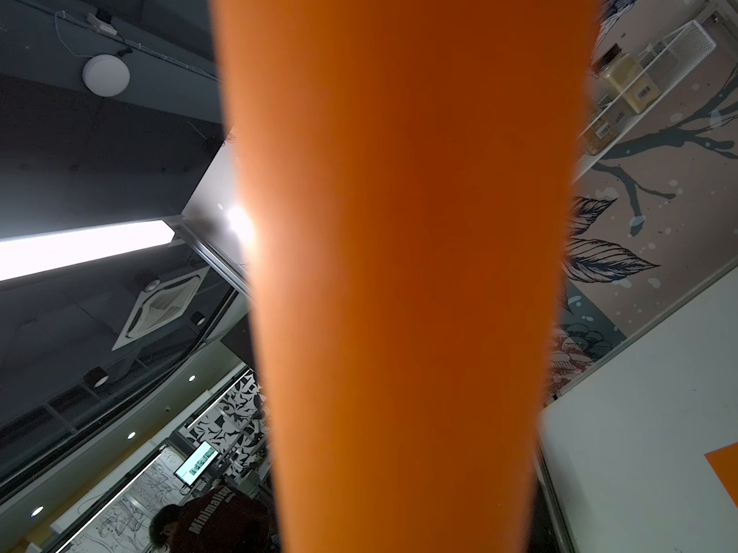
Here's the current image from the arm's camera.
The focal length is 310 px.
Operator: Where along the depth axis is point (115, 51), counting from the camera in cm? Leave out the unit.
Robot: 186.9
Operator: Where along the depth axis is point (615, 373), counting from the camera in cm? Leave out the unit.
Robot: 56.8
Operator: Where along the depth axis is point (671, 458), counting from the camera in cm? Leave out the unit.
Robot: 40.1
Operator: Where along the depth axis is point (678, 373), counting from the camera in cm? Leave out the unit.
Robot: 46.7
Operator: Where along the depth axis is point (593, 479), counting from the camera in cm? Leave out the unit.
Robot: 47.3
